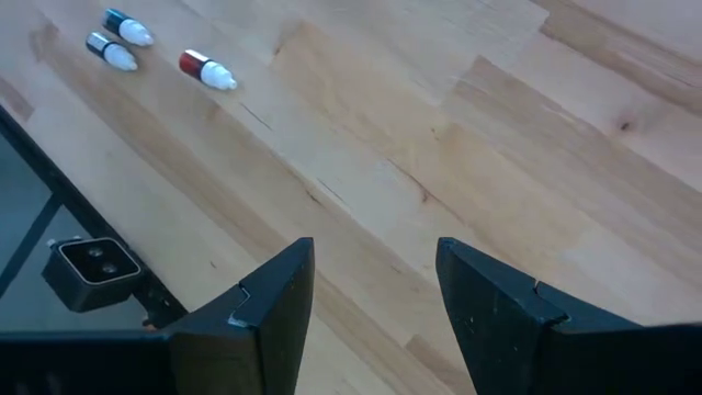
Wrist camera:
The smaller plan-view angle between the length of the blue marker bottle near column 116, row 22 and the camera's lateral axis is 28 deg.
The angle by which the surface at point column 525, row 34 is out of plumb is 90 deg.
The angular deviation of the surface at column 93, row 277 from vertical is 7 deg.
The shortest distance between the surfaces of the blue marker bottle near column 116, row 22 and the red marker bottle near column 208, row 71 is 53mm.
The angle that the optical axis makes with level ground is 74 deg.
